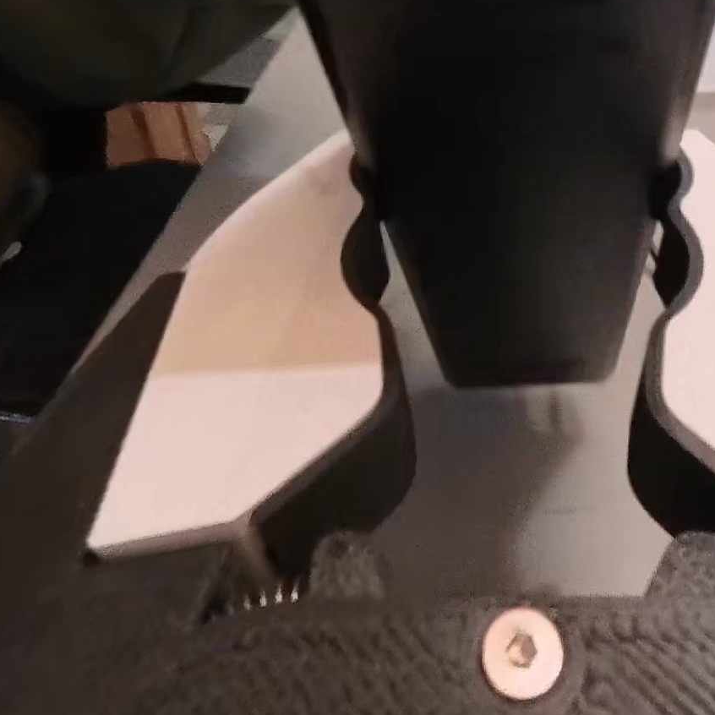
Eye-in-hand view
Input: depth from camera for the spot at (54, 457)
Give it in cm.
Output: 8
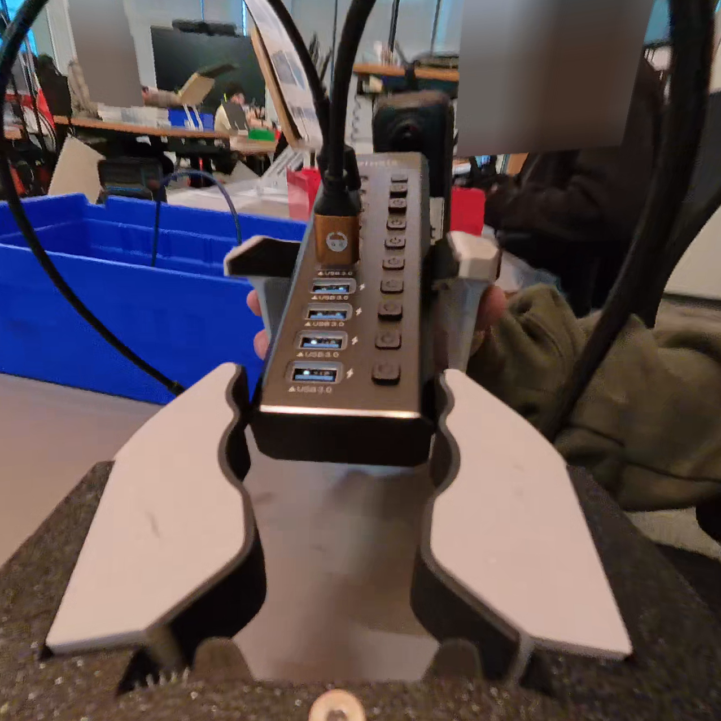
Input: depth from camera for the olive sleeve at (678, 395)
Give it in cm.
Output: 28
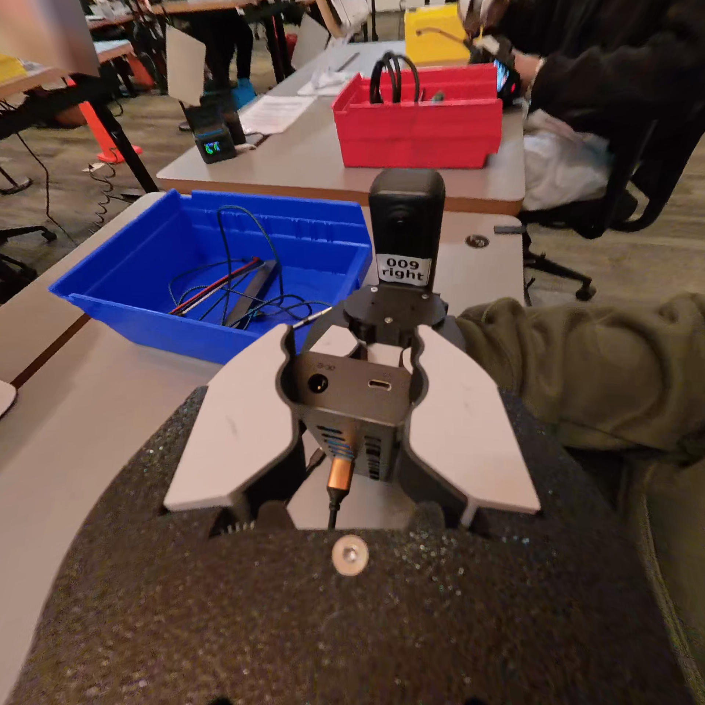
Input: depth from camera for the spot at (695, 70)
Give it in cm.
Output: 51
